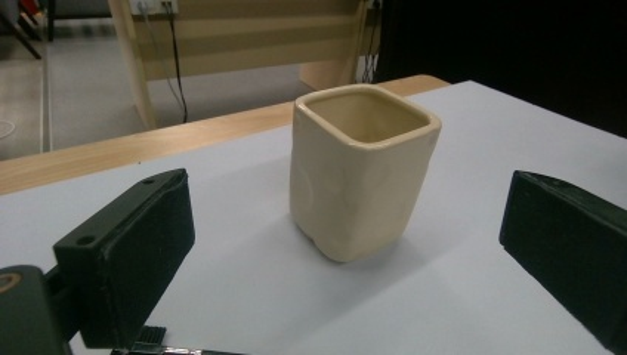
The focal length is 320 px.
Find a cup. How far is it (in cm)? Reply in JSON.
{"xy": [363, 169], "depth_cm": 18.6}
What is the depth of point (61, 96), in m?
2.013
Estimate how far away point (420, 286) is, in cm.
23.8
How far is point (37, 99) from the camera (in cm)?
195.0
